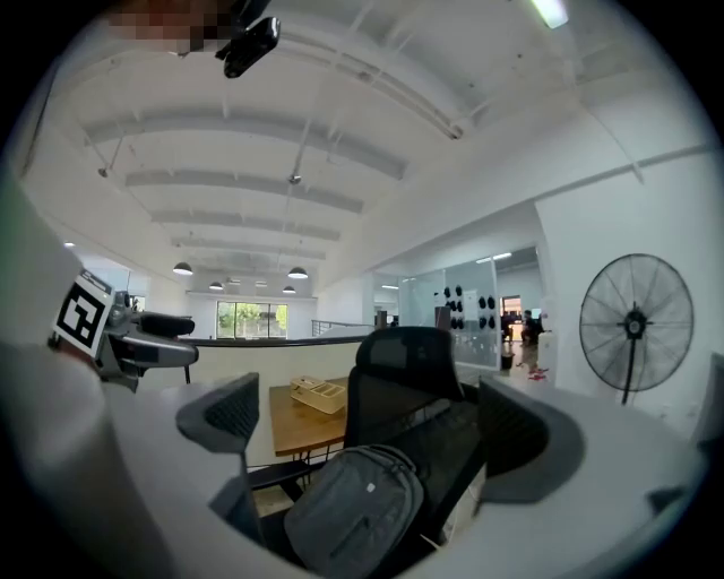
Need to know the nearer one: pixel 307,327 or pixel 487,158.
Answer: pixel 487,158
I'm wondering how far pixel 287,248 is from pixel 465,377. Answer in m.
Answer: 6.04m
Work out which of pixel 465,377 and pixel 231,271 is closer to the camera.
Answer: pixel 465,377
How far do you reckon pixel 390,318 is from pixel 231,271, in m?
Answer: 5.81m
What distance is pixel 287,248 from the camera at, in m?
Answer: 5.38m
